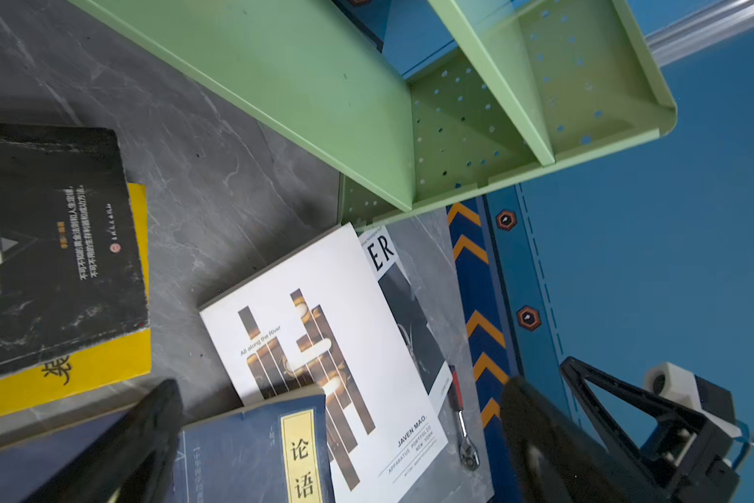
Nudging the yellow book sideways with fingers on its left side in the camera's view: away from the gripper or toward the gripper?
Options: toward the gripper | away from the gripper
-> toward the gripper
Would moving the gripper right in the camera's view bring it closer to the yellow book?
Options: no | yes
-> no
